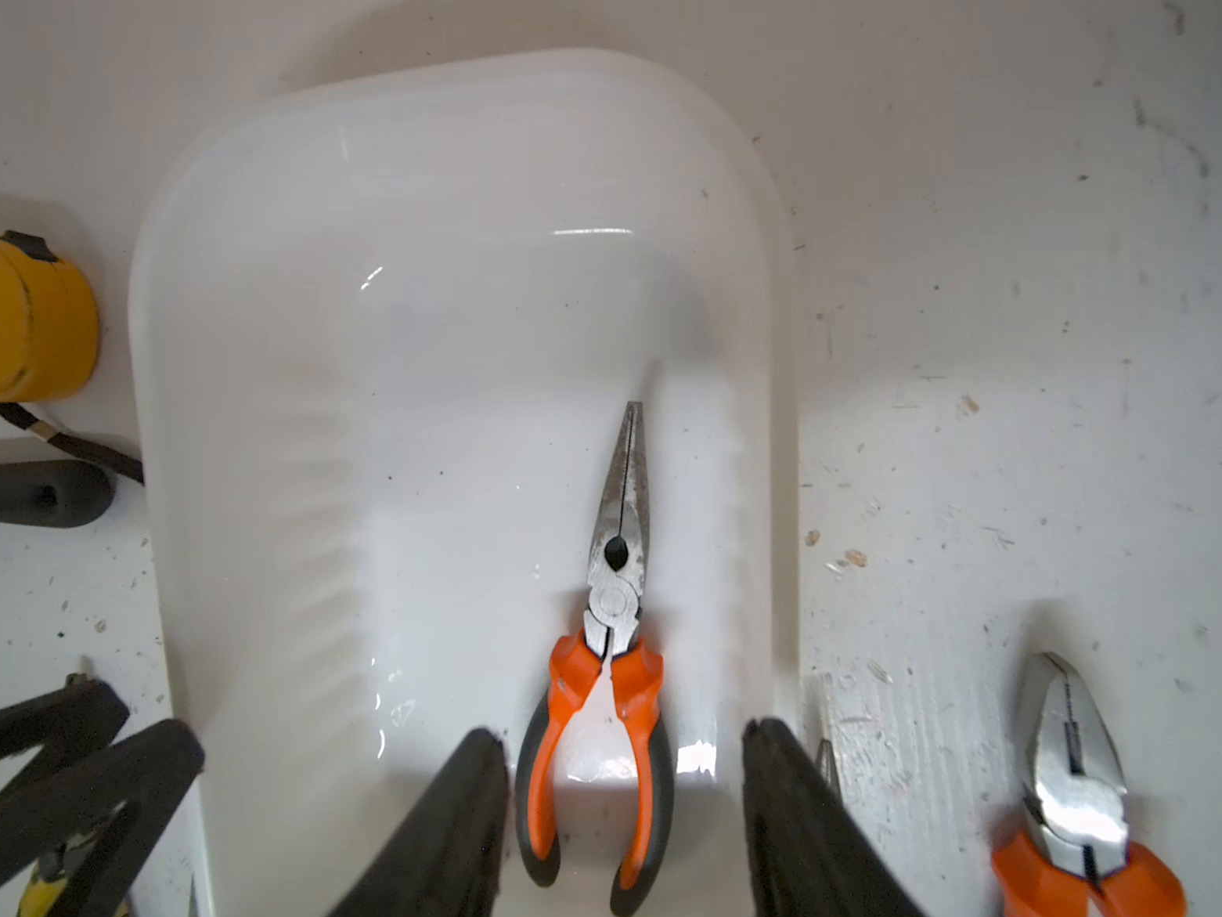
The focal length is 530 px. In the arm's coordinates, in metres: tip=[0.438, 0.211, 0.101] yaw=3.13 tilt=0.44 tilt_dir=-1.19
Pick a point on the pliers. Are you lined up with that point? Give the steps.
Pliers: at (621, 530)
Spot straight below the gripper: (659, 602)
Error right in the image ≈ -0.012 m
Error up in the image ≈ 0.024 m
Image right, in the arm's axes = (cos(yaw), sin(yaw)) = (cos(3.13), sin(3.13)) = (-1.000, 0.012)
Image up, in the arm's axes = (-sin(yaw), cos(yaw)) = (-0.012, -1.000)
Move = error right × image right + error up × image up = -0.012 × (-1.000, 0.012) + 0.024 × (-0.012, -1.000) = (0.012, -0.024) m
Goal = tip + move = (0.438, 0.211) + (0.012, -0.024) = (0.450, 0.187) m
Distance to move = √(0.012² + (-0.024)²) = 0.027 m
Lined up (within 0.02 m)? 0.027 ≥ 0.02, so no
